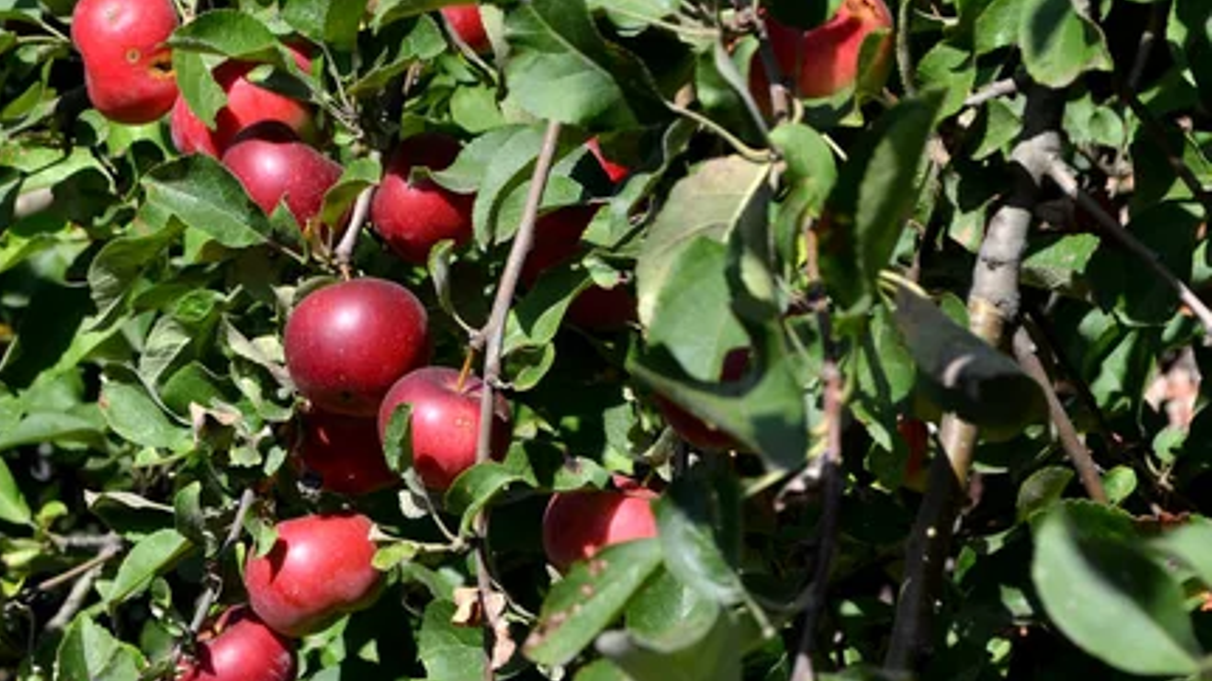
Taking depth into account, the shaded apple @ x=313, y=572 and point x=760, y=294 are 1.3 feet apart.
The image puts the thin twig @ x=493, y=370 at a depth of 4.3 feet.
The ripe red apple @ x=127, y=46 lies at roughly 4.8 feet from the camera.
Seen from the camera, the tree branch @ x=988, y=327 lies at a depth of 4.1 feet.
The distance between the lens and the shaded apple @ x=313, y=572 is 4.6 feet.
From where the picture was taken, point x=752, y=189 is about 3.8 feet away.
Measured from the camera, point x=760, y=294 is 3.5 feet away.
In this image, the depth of point x=589, y=600 is roughly 3.7 feet.
